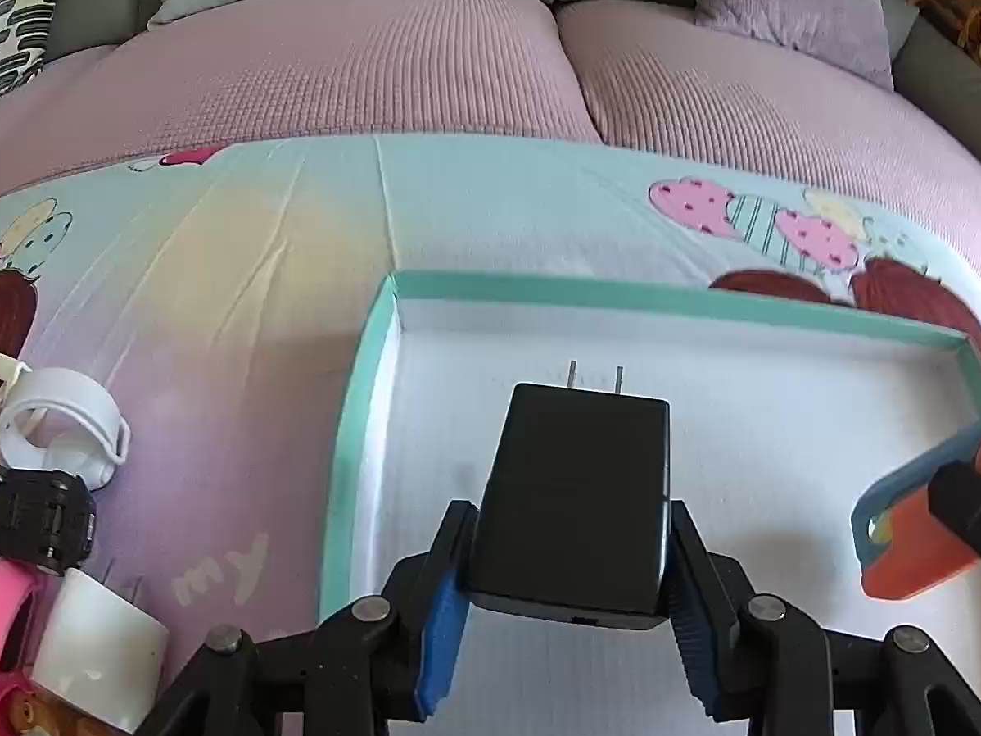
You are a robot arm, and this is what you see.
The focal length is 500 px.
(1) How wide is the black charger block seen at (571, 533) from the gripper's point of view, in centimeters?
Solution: I'd put it at 3.8 centimeters.
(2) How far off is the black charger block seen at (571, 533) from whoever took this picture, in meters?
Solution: Looks like 0.097 meters.
